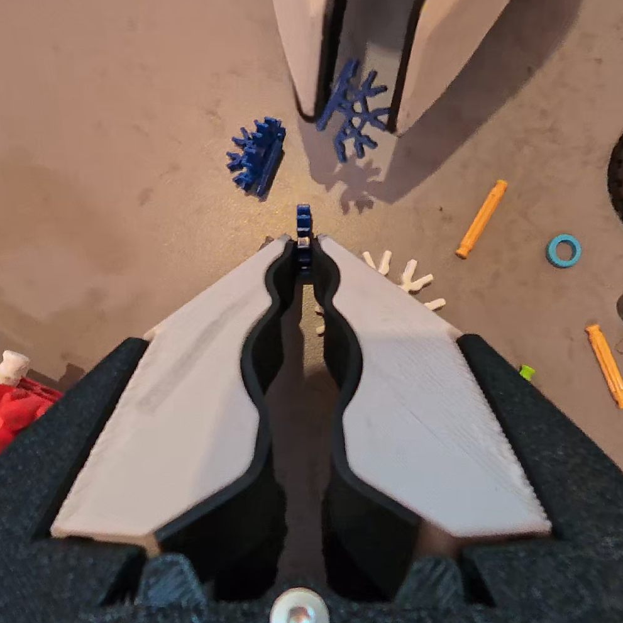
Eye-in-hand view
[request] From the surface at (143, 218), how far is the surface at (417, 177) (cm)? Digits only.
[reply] 8.5
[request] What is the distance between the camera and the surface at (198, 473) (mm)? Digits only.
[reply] 71
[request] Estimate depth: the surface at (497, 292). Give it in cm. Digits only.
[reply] 15.3
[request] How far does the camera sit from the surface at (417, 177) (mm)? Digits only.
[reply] 153
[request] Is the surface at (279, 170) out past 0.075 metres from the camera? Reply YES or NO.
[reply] YES
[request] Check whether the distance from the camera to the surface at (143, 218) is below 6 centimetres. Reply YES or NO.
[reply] NO
